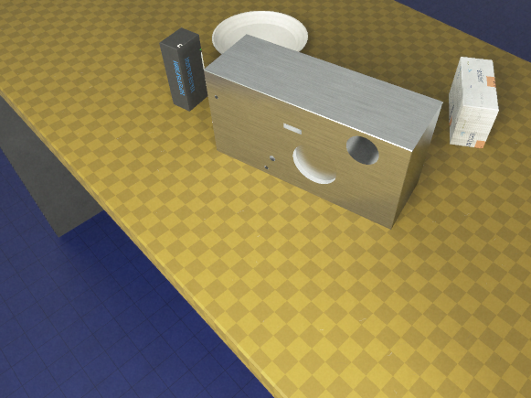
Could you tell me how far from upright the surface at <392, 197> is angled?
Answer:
About 0°
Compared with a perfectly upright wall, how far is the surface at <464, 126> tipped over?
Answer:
About 0°
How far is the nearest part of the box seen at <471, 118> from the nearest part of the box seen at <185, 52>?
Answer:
About 0.29 m
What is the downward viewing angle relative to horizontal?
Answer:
About 51°
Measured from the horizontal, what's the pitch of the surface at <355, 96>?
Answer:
About 0°
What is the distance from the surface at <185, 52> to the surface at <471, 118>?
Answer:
About 0.32 m
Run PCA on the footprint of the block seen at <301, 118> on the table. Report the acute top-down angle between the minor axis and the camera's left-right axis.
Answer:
About 54°
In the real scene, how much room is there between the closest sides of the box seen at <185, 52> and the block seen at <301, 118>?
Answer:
About 0.07 m
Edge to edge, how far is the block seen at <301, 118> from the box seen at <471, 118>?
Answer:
About 0.07 m
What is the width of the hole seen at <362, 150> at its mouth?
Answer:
About 0.03 m
